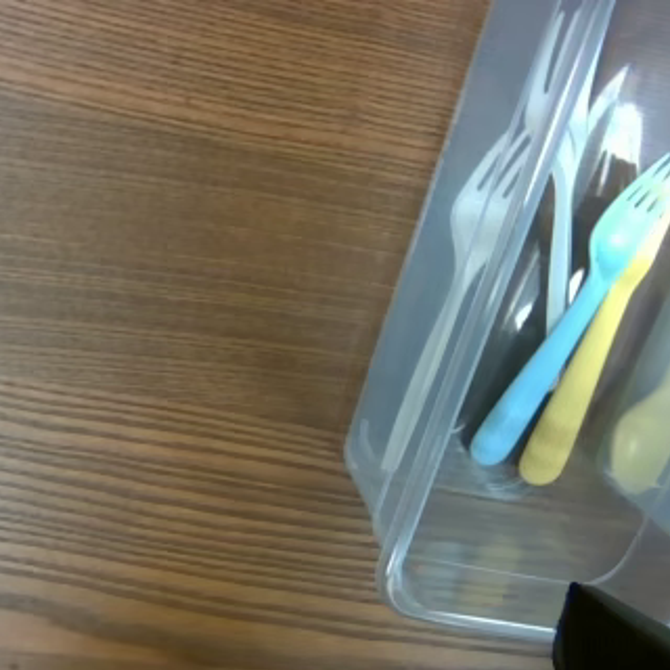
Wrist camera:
The lateral and vertical move bringing the gripper in line with the pale blue plastic fork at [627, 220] is 18 centimeters to the right and 0 centimeters up.
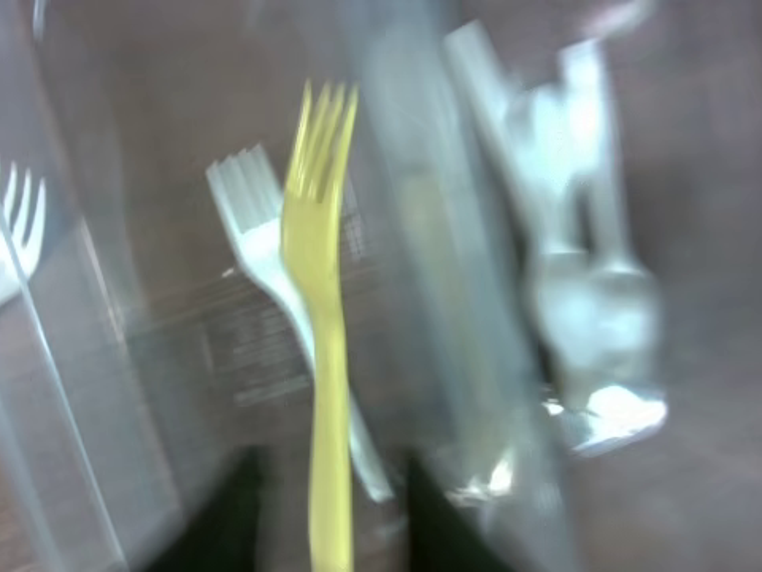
The lateral and vertical move bringing the gripper in line with the yellow fork is 1 centimeter to the left and 2 centimeters up.
